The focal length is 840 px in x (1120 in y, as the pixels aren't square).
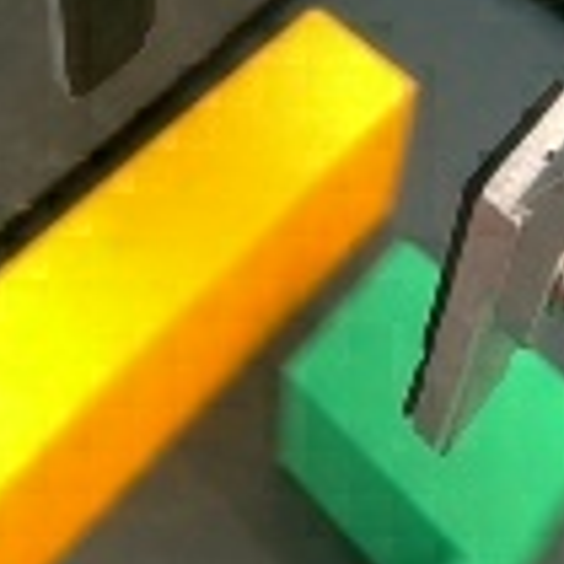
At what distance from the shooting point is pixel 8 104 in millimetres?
244

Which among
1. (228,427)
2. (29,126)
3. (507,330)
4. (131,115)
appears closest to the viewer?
(507,330)

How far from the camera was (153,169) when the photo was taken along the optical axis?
21.7cm

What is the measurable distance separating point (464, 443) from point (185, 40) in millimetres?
146

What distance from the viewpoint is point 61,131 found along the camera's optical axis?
0.835 feet

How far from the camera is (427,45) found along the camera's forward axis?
308mm

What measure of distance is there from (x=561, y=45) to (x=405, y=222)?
91mm

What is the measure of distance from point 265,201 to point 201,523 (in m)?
0.063

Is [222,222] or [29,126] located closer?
[222,222]

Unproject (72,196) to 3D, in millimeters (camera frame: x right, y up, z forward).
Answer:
(-65, 20, 260)

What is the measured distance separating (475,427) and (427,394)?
5.9 centimetres

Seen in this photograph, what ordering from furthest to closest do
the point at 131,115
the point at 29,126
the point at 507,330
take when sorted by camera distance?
the point at 131,115
the point at 29,126
the point at 507,330

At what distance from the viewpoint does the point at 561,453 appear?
0.625 feet

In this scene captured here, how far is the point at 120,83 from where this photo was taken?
0.267 m

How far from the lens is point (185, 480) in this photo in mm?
214

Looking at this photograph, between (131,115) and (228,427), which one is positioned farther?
(131,115)

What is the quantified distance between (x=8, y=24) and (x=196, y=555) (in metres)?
0.129

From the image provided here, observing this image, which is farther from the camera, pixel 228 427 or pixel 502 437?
pixel 228 427

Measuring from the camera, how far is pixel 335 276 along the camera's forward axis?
25.2 centimetres

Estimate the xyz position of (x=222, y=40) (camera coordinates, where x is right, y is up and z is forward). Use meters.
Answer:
(-0.021, 0.064, 0.302)

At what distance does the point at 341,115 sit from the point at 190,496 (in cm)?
8.6

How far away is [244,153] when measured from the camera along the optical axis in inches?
8.75

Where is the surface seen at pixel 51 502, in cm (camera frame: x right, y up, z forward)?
(-5.3, -3.8, 18.6)
